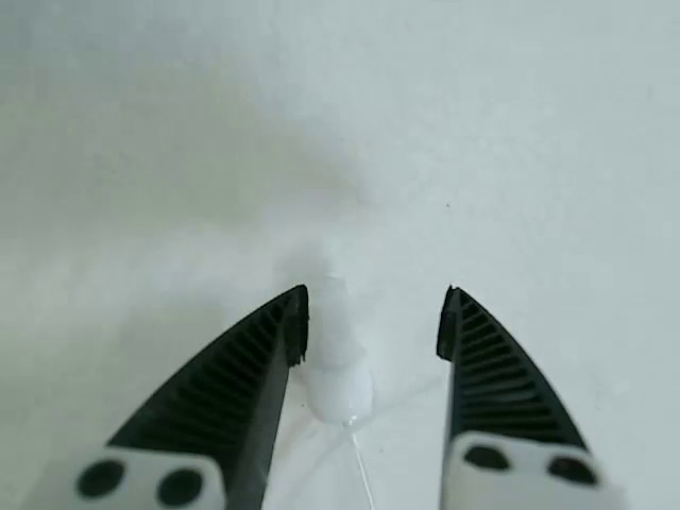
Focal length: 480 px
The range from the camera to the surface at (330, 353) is 0.182 m.
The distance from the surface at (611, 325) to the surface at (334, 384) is 0.135 m.
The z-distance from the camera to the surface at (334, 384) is 0.184 m.
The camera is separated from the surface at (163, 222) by 0.158 m.
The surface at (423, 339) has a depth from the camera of 0.194 m.
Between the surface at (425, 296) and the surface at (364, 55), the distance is 0.093 m.
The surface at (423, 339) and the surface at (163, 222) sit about 0.109 m from each other.
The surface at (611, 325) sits 0.223 m from the camera.
